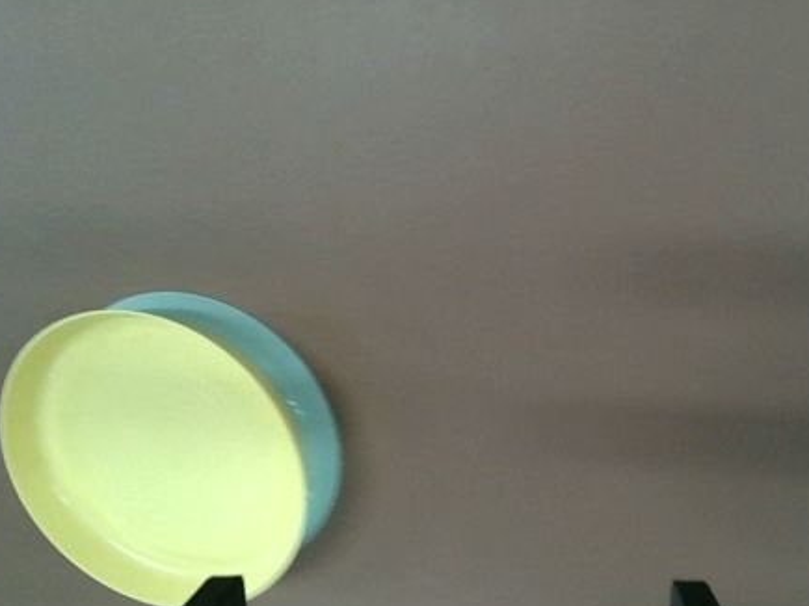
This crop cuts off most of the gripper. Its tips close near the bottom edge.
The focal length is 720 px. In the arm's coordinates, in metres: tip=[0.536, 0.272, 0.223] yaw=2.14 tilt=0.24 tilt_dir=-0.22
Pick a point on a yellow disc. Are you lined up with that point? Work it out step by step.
Yellow disc: at (151, 454)
Where the gripper would land: (562, 331)
Offset right in the picture: about -0.232 m
Offset up in the picture: about -0.073 m
Picture right, in the arm's axes = (cos(yaw), sin(yaw)) = (cos(2.14), sin(2.14)) = (-0.539, 0.842)
Picture up, in the arm's axes = (-sin(yaw), cos(yaw)) = (-0.842, -0.539)
Move = offset right * picture right + offset up * picture up = -0.232 * (-0.539, 0.842) + (-0.073) * (-0.842, -0.539) = (0.187, -0.156) m
Goal = tip + move = (0.536, 0.272) + (0.187, -0.156) = (0.723, 0.116) m
Distance to move = sqrt(0.187^2 + (-0.156)^2) = 0.244 m
Lined up (within 0.02 m)? 0.244 >= 0.02, so no
